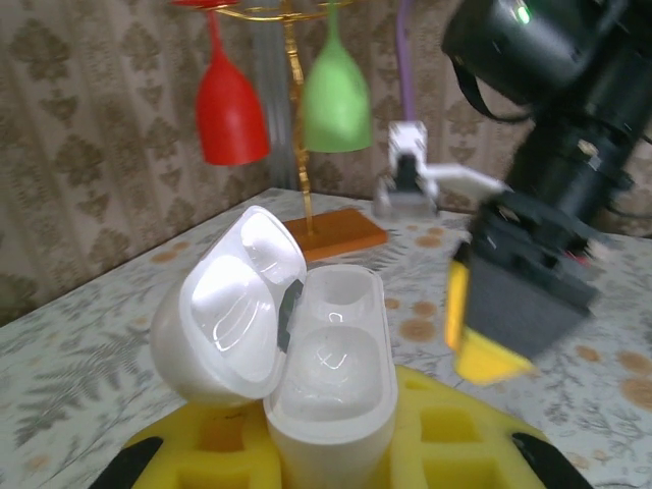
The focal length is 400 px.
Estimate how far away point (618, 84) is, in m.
0.208
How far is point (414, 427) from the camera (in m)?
0.063
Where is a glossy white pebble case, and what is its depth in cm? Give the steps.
Pixel: (328, 378)
Edges: (195, 266), (392, 429)
Apparent span = √((392 − 195)² + (429 − 266)²) = 256 px
True span ≈ 3.9 cm
Distance from the camera = focal length × true span / apparent span = 400 × 3.9 / 256 = 6.1 cm
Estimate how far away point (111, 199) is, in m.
0.588
